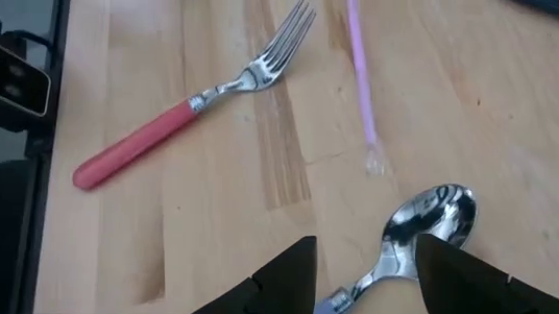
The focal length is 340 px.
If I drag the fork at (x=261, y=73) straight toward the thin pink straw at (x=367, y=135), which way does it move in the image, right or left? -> Right
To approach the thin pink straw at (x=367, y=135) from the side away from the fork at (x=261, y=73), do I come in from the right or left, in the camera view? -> Right
